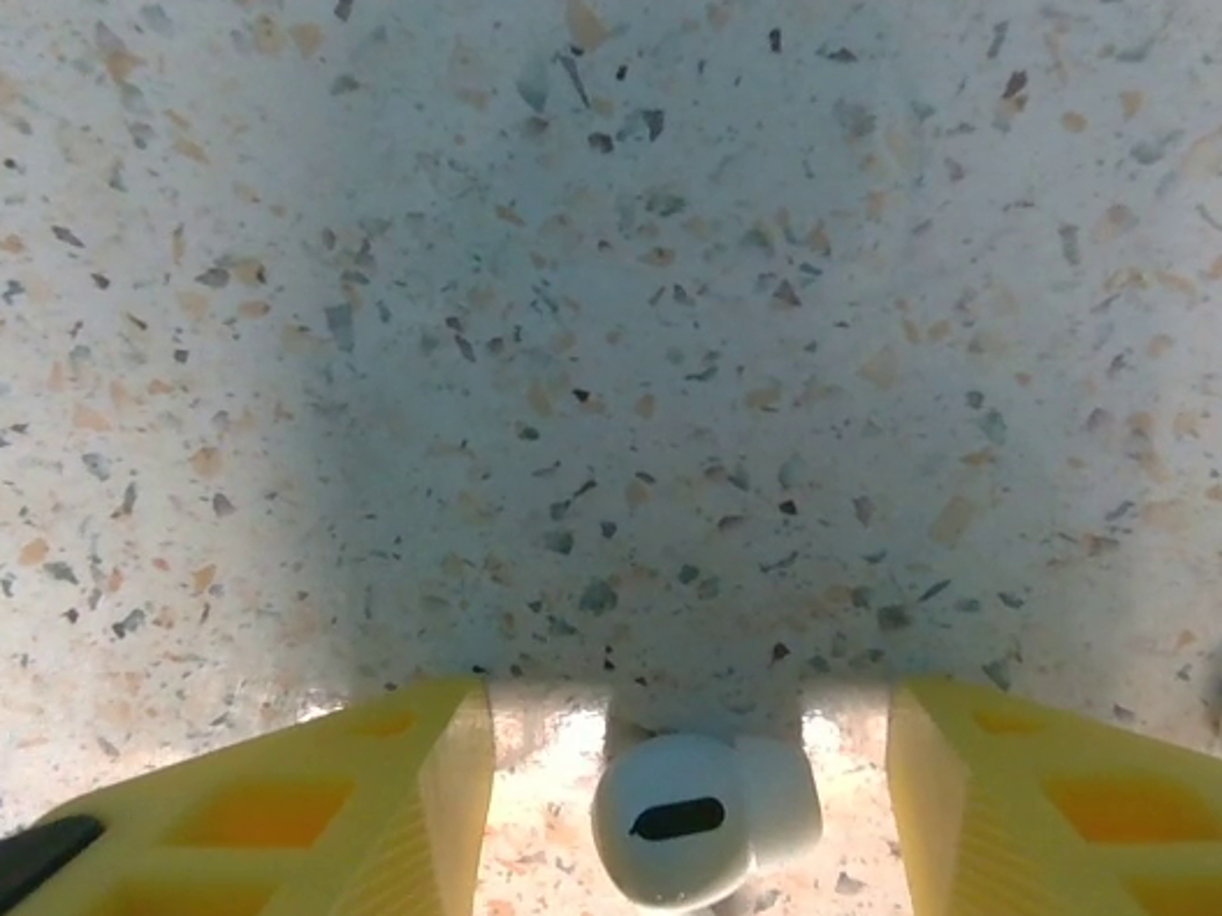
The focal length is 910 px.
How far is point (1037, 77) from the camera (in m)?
0.076
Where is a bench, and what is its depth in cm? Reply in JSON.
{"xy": [673, 168], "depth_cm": 7.9}
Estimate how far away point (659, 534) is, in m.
0.088
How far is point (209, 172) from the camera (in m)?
0.079
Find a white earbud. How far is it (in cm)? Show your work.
Location: (678, 822)
Opposite edges: (594, 833), (819, 833)
Size in pixels = 819 - 594 = 225 px
True size ~ 2.2 cm
Distance from the camera = focal length * true size / size in pixels = 910 * 2.2 / 225 = 8.9 cm
